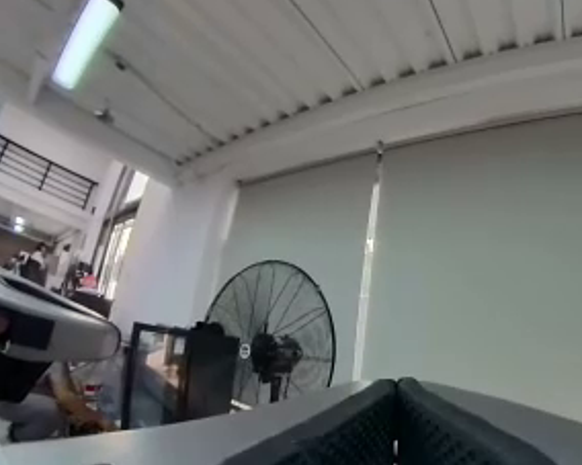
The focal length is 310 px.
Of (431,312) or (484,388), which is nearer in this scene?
(484,388)

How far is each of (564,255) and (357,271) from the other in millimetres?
1396

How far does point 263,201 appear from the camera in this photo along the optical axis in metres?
3.286

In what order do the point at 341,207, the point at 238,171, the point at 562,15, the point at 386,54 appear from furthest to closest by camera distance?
the point at 238,171
the point at 341,207
the point at 386,54
the point at 562,15

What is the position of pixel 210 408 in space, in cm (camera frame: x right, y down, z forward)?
(-64.7, 127.1, 220.1)

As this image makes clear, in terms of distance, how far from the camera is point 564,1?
1.078 metres

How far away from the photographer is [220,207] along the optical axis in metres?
3.641

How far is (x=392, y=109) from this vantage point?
2.186 metres

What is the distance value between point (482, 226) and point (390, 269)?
693 millimetres

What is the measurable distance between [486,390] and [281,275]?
127.8 cm

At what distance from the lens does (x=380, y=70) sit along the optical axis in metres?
2.147

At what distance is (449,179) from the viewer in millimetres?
1928

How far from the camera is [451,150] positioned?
1.986 m

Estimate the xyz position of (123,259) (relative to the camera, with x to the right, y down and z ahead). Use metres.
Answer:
(-2.809, 0.443, 5.256)

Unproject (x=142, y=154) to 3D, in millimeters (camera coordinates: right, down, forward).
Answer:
(-1992, -989, 4115)

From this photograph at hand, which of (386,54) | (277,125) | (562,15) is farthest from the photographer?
(277,125)

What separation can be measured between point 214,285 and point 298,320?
2.267 metres

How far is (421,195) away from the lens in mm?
2047

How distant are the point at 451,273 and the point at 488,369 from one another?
623 mm

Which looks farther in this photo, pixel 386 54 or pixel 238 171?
pixel 238 171

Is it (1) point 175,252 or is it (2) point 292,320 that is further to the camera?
(1) point 175,252

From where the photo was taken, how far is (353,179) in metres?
2.542

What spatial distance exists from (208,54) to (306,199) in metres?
1.493
